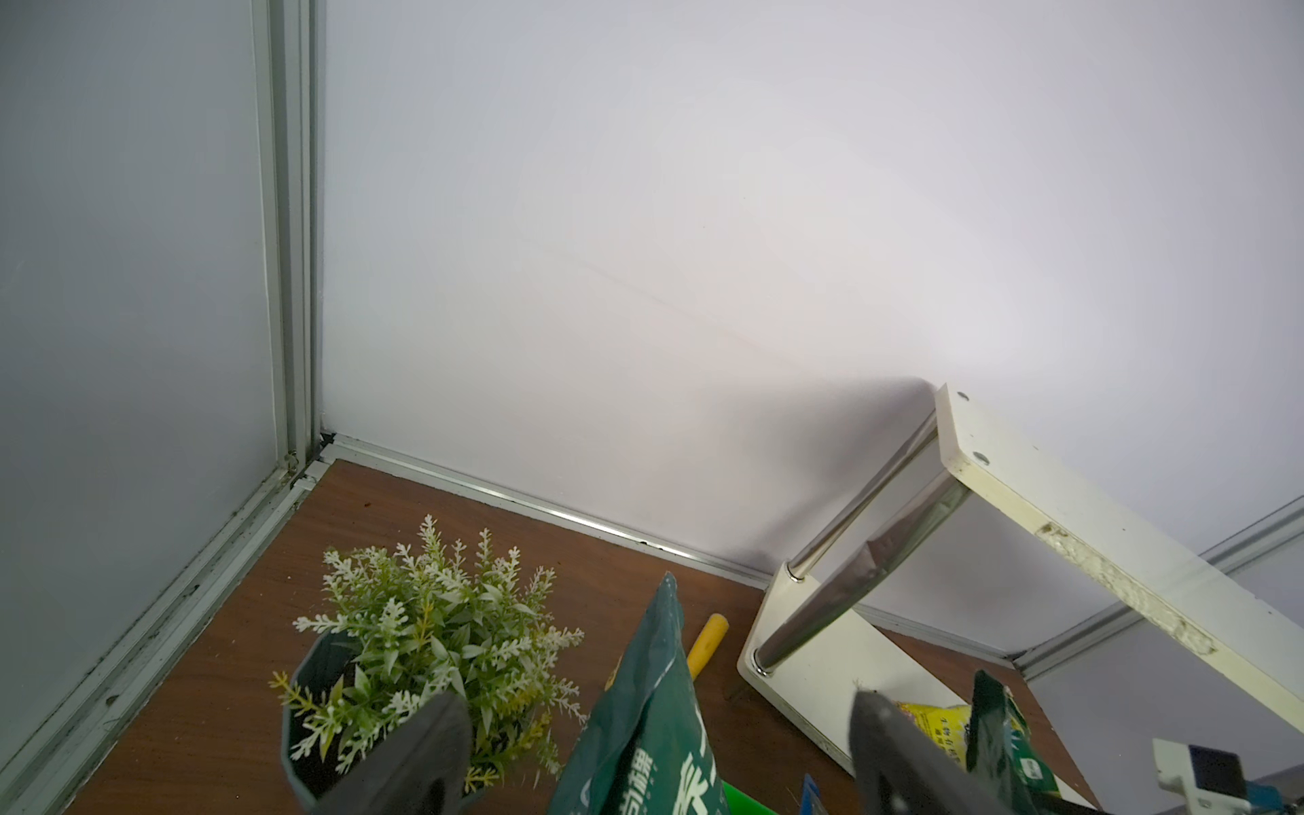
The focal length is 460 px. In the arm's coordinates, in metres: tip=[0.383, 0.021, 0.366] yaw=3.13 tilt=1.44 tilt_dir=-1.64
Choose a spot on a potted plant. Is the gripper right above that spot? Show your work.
Potted plant: pixel (424, 634)
Going straight down, the gripper lands: below the picture
Error right in the picture ≈ -0.057 m
Error up in the picture ≈ 0.091 m
Picture right, in the arm's axes = (cos(yaw), sin(yaw)) = (cos(3.13), sin(3.13)) = (-1.000, 0.012)
Picture up, in the arm's axes = (-sin(yaw), cos(yaw)) = (-0.012, -1.000)
Move = error right × picture right + error up × picture up = -0.057 × (-1.000, 0.012) + 0.091 × (-0.012, -1.000) = (0.056, -0.092) m
New position = tip + move = (0.383, 0.021) + (0.056, -0.092) = (0.439, -0.071) m
Length of the move = √(0.056² + (-0.092)²) = 0.108 m
Lined up (within 0.02 m)? 0.108 ≥ 0.02, so no
